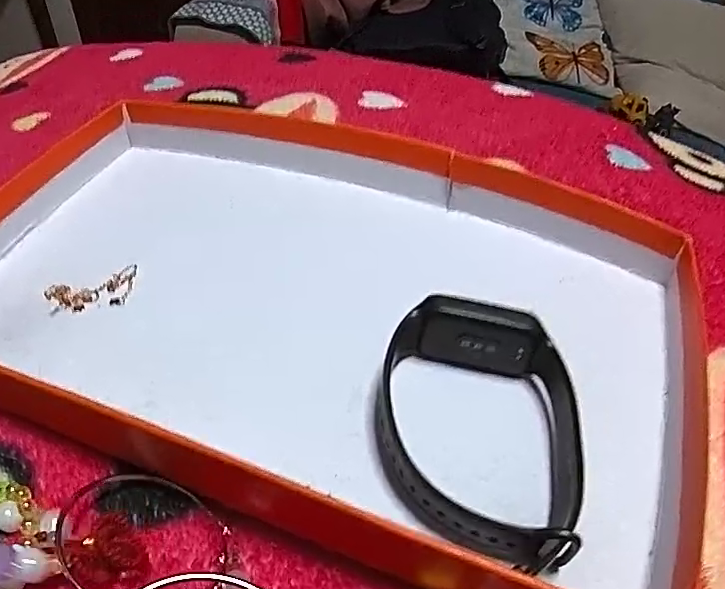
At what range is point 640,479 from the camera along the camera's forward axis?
18.9 centimetres

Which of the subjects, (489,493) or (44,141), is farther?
(44,141)

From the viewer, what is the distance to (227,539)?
0.16 metres

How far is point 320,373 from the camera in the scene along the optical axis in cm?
21.0

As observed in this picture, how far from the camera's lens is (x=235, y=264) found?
254 mm

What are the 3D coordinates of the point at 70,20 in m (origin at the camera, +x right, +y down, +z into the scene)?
(-1.111, -1.259, 2.253)

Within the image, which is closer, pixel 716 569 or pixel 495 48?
pixel 716 569

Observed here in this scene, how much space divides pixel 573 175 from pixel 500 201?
86mm

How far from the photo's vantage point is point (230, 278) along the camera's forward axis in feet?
0.81

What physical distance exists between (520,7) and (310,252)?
5.009ft

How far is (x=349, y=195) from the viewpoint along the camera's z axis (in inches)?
11.79

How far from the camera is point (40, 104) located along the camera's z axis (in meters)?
0.44

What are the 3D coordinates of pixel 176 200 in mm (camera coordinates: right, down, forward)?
(-88, -49, 293)

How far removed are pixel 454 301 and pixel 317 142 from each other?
134mm

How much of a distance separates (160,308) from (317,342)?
6.4 centimetres

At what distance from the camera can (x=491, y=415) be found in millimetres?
203

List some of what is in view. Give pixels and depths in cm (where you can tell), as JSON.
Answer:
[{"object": "red charm", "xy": [133, 549], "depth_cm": 15.3}, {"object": "black wristband", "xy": [487, 429], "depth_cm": 19.8}, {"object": "small gold chain", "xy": [93, 294]}, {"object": "orange tray", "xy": [402, 569], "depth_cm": 14.9}]

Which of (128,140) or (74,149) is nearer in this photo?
(74,149)
